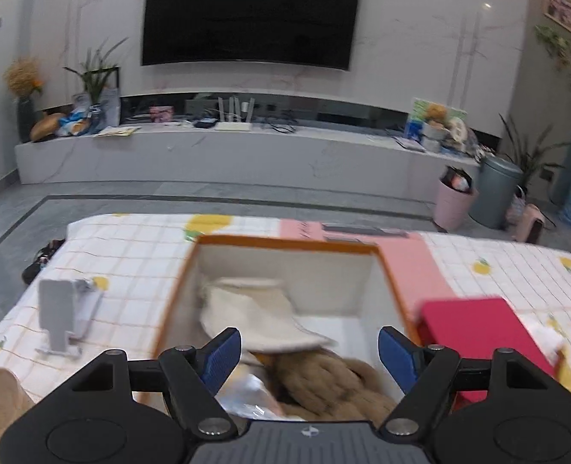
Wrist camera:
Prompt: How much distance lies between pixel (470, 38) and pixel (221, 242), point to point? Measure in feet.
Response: 6.6 feet.

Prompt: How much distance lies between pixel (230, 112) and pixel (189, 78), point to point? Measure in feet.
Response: 1.1 feet.

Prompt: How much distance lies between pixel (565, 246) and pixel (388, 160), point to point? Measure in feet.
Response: 4.5 feet.

